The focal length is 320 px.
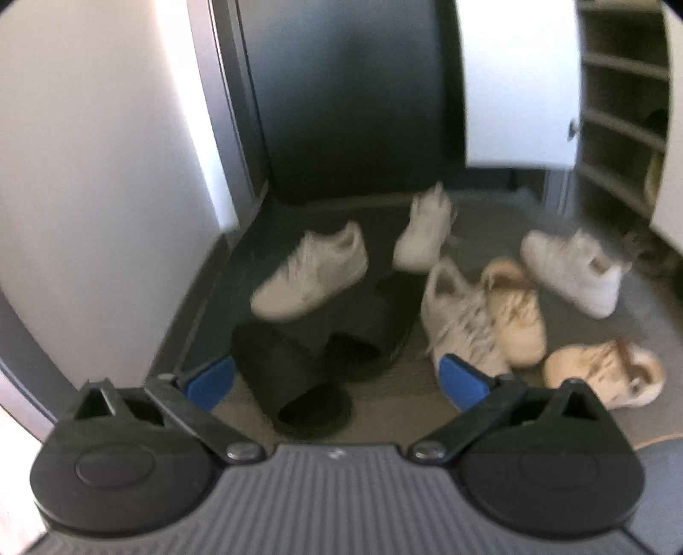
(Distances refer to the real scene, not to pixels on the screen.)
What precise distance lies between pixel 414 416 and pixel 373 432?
6.5cm

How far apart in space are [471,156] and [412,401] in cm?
69.1

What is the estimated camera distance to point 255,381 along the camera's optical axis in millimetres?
474

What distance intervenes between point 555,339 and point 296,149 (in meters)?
0.918

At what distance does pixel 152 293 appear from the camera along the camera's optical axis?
0.560m

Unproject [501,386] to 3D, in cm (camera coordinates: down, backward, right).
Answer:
(3.3, -9.0, 5.3)

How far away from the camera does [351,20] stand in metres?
0.717

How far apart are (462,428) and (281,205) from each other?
108.8 centimetres

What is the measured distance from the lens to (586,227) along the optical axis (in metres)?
0.763

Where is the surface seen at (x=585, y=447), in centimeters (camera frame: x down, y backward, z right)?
(3.7, -4.8, 5.6)

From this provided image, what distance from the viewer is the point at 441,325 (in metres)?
0.477

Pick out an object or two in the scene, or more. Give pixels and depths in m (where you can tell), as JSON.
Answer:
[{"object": "white laced shoe", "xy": [461, 320], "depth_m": 0.458}, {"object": "white sneaker", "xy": [312, 273], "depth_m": 0.651}, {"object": "open shoe cabinet", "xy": [623, 141]}, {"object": "dark floor", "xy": [491, 222], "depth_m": 0.841}]

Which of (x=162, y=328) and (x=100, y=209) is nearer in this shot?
(x=100, y=209)

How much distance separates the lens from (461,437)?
6.5cm

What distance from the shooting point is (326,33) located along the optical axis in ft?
2.447

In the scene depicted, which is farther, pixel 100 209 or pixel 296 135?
pixel 296 135

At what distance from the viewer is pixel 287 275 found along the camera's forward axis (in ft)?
2.134

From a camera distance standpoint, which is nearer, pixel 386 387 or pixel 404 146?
pixel 386 387
